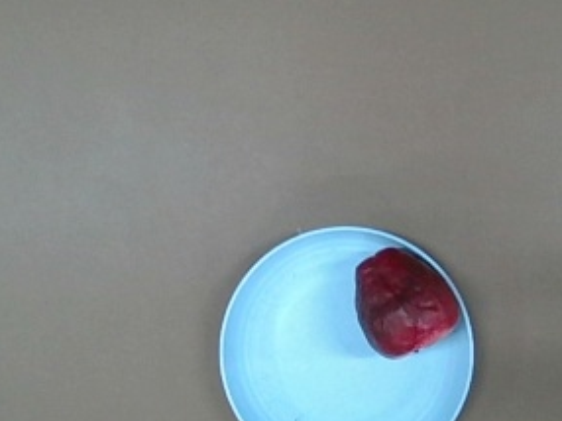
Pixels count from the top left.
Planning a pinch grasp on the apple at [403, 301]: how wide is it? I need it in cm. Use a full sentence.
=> The apple at [403, 301] is approximately 7.0 centimetres in width.
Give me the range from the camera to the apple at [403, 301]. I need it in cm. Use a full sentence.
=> The apple at [403, 301] is at a depth of 54.4 centimetres.
